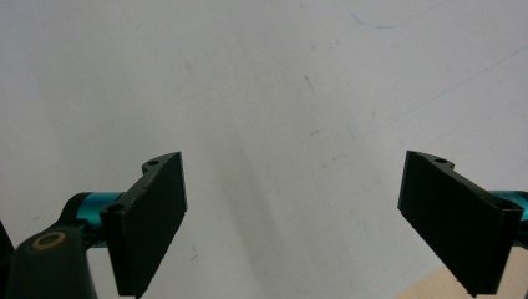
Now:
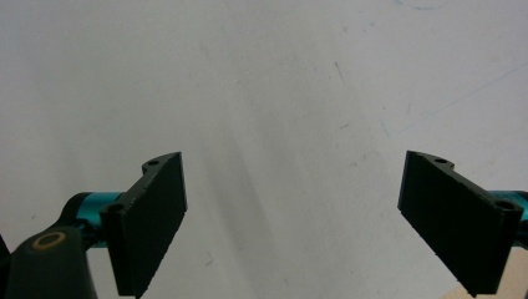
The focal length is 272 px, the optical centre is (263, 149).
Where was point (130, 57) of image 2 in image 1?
[123, 76]
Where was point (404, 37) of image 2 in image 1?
[366, 53]
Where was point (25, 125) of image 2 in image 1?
[30, 136]
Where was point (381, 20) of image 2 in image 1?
[346, 38]
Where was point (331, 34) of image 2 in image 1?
[301, 51]
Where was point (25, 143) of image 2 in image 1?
[30, 152]
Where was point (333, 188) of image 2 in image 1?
[306, 188]
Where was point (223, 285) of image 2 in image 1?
[207, 278]
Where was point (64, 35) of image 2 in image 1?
[65, 58]
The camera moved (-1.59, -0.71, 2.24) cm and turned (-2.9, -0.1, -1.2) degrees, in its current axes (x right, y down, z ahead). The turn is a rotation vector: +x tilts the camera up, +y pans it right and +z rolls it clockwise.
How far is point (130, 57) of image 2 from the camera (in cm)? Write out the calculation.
Match in image 1: (123, 76)
Lens distortion: small
Corrected for the turn = (123, 76) rotated by (2.9, 0.1, 1.2) degrees = (123, 58)
Disparity in x = 123 − 130 = -7 px, too small to triangulate
Depth ≈ 17.5 cm
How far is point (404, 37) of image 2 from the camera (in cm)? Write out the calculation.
Match in image 1: (366, 53)
Lens distortion: small
Corrected for the turn = (366, 53) rotated by (2.9, 0.1, 1.2) degrees = (371, 39)
Disparity in x = 371 − 404 = -33 px
Pixels from centre = 371 − 263 = 108 px
Depth = (focal length × move right − pixels from centre × move ahead) / disparity = (272 × (-1.59) − 108 × 2.24) / (-33) = (-432.48 − 241.92) / (-33) = -674.4 / (-33) = 20.4 cm
